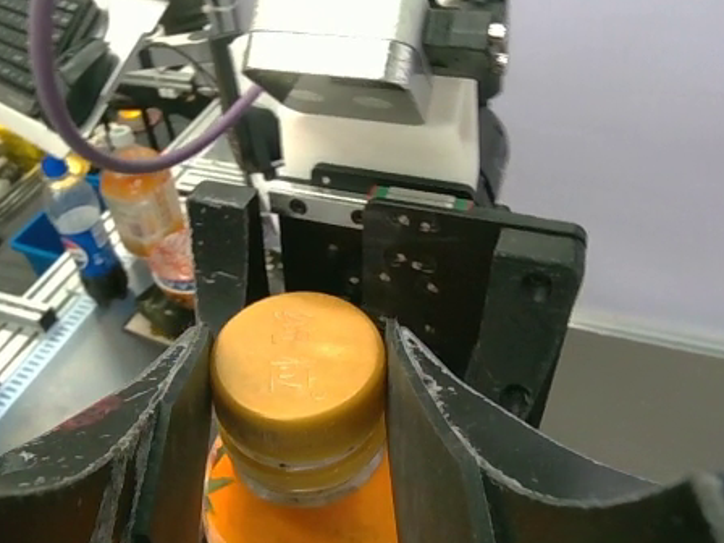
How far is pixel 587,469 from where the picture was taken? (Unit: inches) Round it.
3 in.

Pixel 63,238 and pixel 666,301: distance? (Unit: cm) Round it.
79 cm.

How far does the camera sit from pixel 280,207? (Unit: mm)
198 mm.

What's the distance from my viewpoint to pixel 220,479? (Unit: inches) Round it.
6 in.

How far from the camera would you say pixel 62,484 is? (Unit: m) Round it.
0.06 m.

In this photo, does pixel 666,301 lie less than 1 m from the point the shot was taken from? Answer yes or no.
Yes.

